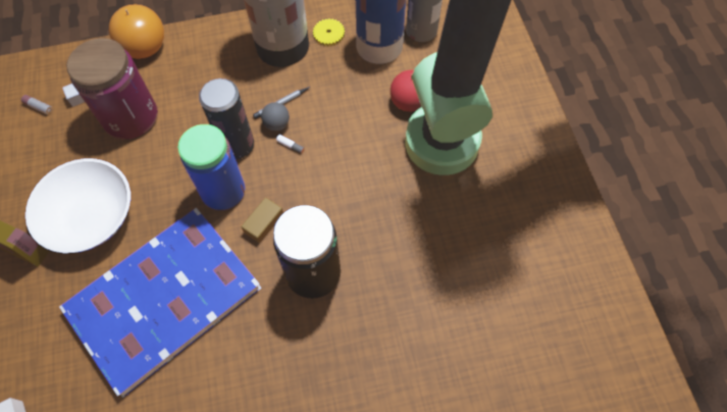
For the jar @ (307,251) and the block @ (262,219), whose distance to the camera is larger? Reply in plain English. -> Looks like the block.
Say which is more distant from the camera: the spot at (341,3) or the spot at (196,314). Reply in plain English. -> The spot at (341,3) sits farther back.
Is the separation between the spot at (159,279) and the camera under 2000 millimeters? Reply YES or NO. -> YES.
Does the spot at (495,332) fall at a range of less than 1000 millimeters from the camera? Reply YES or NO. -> YES.
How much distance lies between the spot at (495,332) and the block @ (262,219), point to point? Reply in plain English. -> I get 346 millimeters.
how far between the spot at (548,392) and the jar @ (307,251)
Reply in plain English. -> Somewhere around 349 millimeters.
